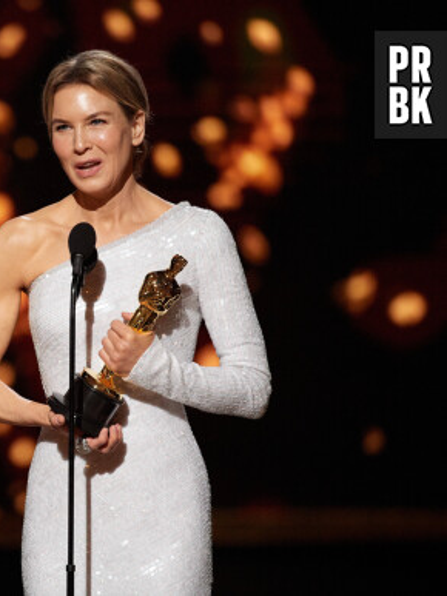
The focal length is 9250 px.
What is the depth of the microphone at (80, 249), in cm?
1477.6
